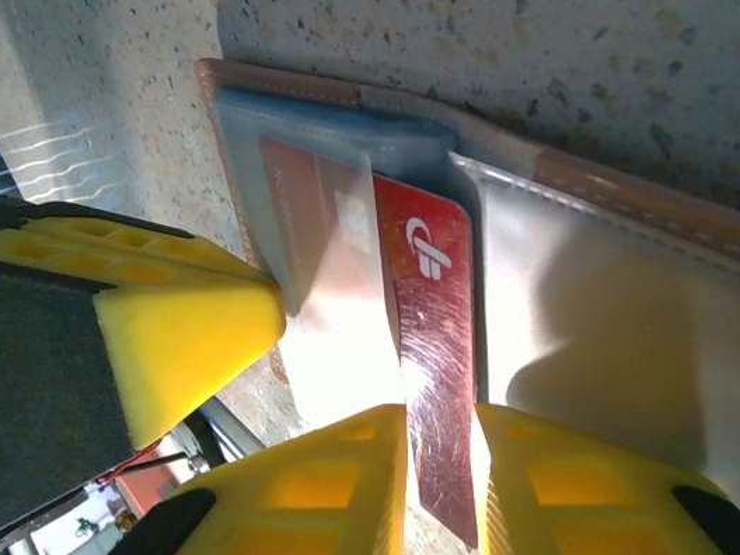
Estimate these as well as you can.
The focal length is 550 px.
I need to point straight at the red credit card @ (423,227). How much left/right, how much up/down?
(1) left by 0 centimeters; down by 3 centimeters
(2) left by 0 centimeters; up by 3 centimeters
(2) left by 0 centimeters; up by 3 centimeters
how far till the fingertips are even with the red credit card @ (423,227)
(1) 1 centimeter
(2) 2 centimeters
(1) 1 centimeter
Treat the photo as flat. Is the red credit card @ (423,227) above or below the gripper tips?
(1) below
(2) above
(2) above
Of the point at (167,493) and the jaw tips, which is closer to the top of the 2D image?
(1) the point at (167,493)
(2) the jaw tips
(2) the jaw tips
